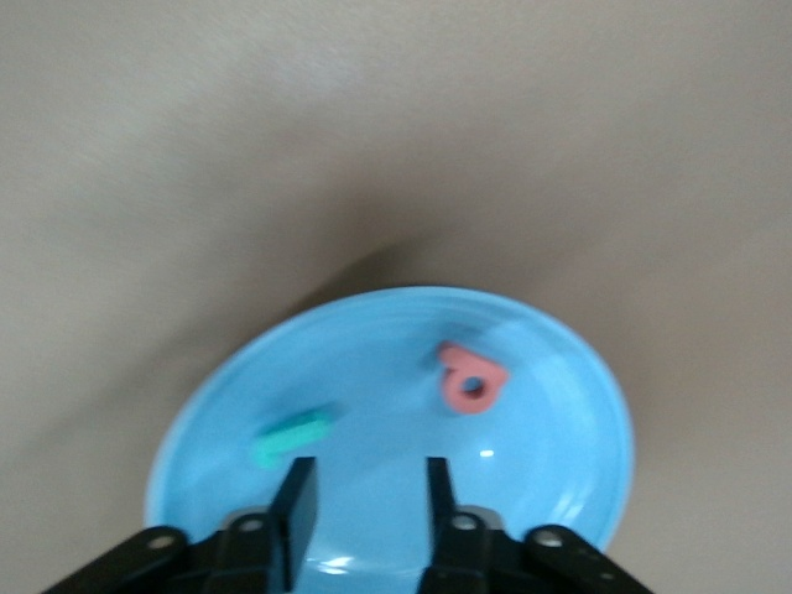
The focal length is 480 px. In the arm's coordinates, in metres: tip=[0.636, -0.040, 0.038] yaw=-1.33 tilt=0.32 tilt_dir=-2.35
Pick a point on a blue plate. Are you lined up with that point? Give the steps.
Blue plate: at (337, 386)
Going straight down, the gripper lands at: (359, 421)
Error right in the image ≈ -0.007 m
Error up in the image ≈ 0.017 m
Image right, in the arm's axes = (cos(yaw), sin(yaw)) = (cos(-1.33), sin(-1.33)) = (0.238, -0.971)
Image up, in the arm's axes = (-sin(yaw), cos(yaw)) = (0.971, 0.238)
Move = error right × image right + error up × image up = -0.007 × (0.238, -0.971) + 0.017 × (0.971, 0.238) = (0.015, 0.011) m
Target = tip + move = (0.636, -0.040) + (0.015, 0.011) = (0.651, -0.029) m
Distance to move = √(0.015² + 0.011²) = 0.019 m
Lined up (within 0.02 m)? 0.019 < 0.02, so yes
